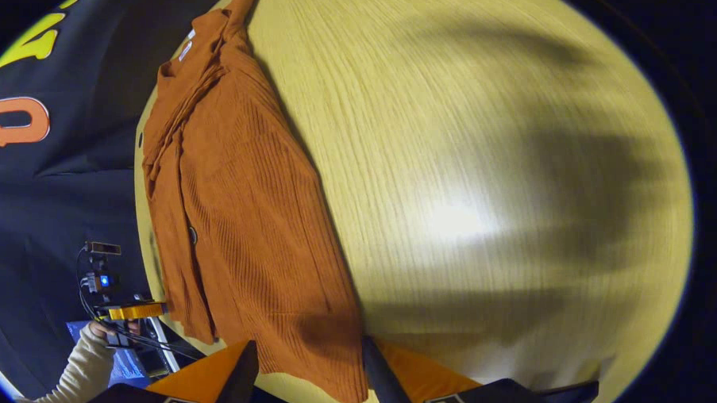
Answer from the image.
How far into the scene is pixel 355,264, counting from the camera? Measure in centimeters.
Around 13.6 centimeters.
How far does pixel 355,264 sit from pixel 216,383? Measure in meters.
Around 0.100 meters.
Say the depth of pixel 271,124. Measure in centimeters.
Around 16.3 centimeters.
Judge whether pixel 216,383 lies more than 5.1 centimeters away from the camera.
Yes.
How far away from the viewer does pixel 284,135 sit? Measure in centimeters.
Around 15.5 centimeters.
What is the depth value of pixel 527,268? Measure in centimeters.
Around 8.8 centimeters.
